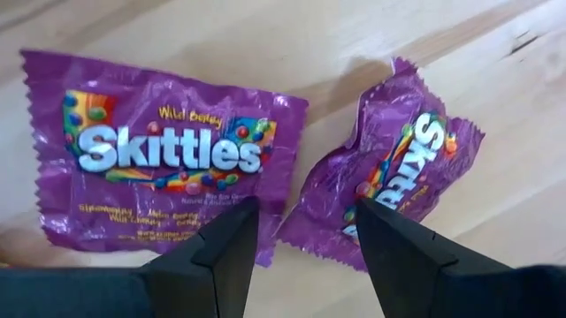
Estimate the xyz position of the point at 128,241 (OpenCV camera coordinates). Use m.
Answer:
(-0.059, 0.030, 0.107)

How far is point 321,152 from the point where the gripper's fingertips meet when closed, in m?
0.024

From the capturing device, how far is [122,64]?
8.8cm

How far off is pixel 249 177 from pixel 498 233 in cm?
13.5

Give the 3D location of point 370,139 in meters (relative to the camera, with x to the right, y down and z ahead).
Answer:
(0.030, -0.008, 0.101)

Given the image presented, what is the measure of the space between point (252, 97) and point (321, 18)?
37 millimetres

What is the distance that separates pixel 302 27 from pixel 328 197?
0.062 m

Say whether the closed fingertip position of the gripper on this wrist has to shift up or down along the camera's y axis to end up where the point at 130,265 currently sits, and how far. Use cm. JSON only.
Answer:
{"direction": "down", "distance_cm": 2.4}

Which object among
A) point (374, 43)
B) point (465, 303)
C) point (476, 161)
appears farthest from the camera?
point (476, 161)

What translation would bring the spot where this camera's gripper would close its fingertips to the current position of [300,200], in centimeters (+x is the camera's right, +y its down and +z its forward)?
(-0.4, -0.4, 0.2)

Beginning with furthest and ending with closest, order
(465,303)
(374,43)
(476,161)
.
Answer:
(476,161)
(374,43)
(465,303)

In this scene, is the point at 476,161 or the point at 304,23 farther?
the point at 476,161

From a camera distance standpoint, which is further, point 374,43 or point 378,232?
point 374,43

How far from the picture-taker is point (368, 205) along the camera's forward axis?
0.096 m

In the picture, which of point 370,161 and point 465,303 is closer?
point 465,303

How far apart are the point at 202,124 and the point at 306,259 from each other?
0.077 metres

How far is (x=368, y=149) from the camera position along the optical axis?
0.336ft

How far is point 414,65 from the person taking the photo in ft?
0.354

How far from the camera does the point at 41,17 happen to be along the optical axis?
0.085 meters

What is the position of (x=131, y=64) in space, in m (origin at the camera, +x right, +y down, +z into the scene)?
(-0.051, -0.032, 0.094)

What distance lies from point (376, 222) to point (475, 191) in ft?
0.265

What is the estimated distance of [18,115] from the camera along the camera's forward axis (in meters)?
0.092

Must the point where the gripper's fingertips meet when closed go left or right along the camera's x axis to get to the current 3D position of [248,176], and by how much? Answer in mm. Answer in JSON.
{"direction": "left", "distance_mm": 23}

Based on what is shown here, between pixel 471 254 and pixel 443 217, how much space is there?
0.271ft

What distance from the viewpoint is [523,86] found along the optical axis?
122mm

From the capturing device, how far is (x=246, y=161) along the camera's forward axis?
0.340 feet

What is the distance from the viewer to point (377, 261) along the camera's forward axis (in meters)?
0.087
